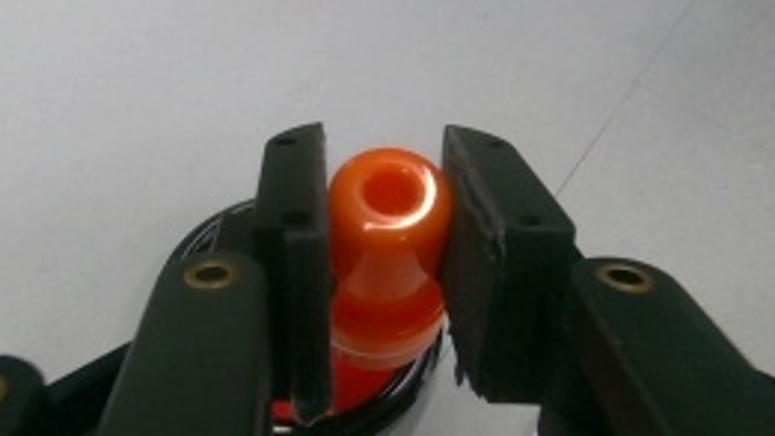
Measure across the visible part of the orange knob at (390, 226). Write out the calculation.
Physical size ≈ 3.7 cm
Edge pixels: (390, 149), (390, 366)
Size in the image = 366 - 149 = 217 px
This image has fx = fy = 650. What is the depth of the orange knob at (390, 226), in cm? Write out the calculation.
Distance from the camera = focal length · physical size / size in the image = 650 · 3.7 / 217 = 11.1 cm
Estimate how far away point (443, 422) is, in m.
0.152
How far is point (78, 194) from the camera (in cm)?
18.1
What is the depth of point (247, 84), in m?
0.212
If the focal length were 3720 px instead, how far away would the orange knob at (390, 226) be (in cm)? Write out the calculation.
Distance from the camera = focal length · physical size / size in the image = 3720 · 3.7 / 217 = 63.4 cm
